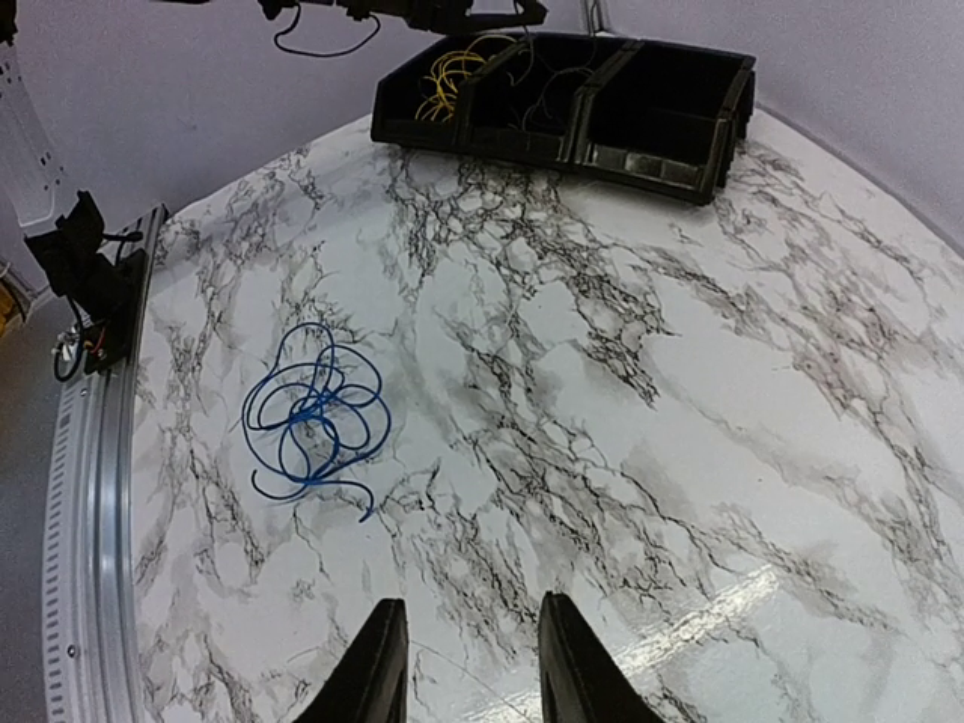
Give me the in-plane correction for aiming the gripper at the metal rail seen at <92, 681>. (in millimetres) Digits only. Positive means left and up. [+279, -241]
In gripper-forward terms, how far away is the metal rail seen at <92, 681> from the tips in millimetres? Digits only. 69
